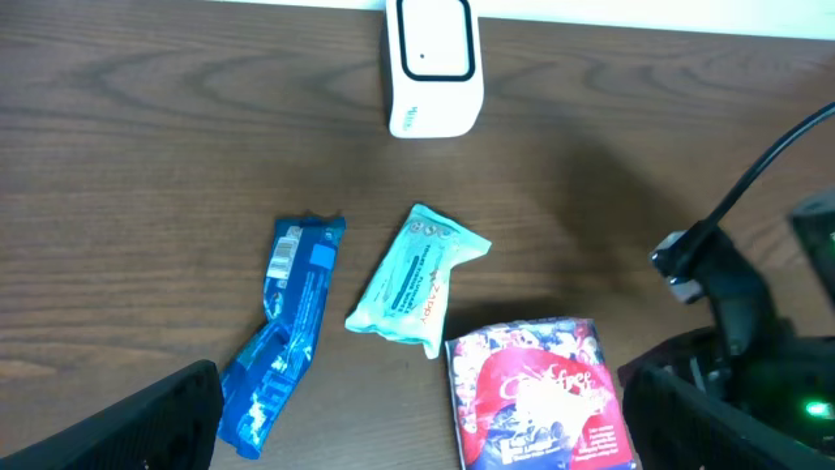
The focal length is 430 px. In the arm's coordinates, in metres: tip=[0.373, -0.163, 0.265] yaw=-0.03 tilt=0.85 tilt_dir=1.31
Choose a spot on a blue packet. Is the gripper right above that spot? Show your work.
Blue packet: at (262, 376)
Going straight down, the gripper lands at: (332, 394)
Error right in the image ≈ -0.052 m
Error up in the image ≈ 0.011 m
Image right, in the arm's axes = (cos(yaw), sin(yaw)) = (cos(-0.03), sin(-0.03)) = (1.000, -0.030)
Image up, in the arm's axes = (-sin(yaw), cos(yaw)) = (0.030, 1.000)
Move = error right × image right + error up × image up = -0.052 × (1.000, -0.030) + 0.011 × (0.030, 1.000) = (-0.052, 0.013) m
New position = tip + move = (0.373, -0.163) + (-0.052, 0.013) = (0.321, -0.150) m
Distance to move = √((-0.052)² + 0.013²) = 0.054 m
Lined up (within 0.02 m)? 0.054 ≥ 0.02, so no
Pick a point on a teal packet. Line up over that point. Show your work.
Teal packet: at (401, 307)
Going straight down, the gripper lands at: (332, 394)
Error right in the image ≈ 0.048 m
Error up in the image ≈ 0.067 m
Image right, in the arm's axes = (cos(yaw), sin(yaw)) = (cos(-0.03), sin(-0.03)) = (1.000, -0.030)
Image up, in the arm's axes = (-sin(yaw), cos(yaw)) = (0.030, 1.000)
Move = error right × image right + error up × image up = 0.048 × (1.000, -0.030) + 0.067 × (0.030, 1.000) = (0.050, 0.066) m
New position = tip + move = (0.373, -0.163) + (0.050, 0.066) = (0.423, -0.097) m
Distance to move = √(0.050² + 0.066²) = 0.083 m
Lined up to begin with (within 0.02 m)? 0.083 ≥ 0.02, so no
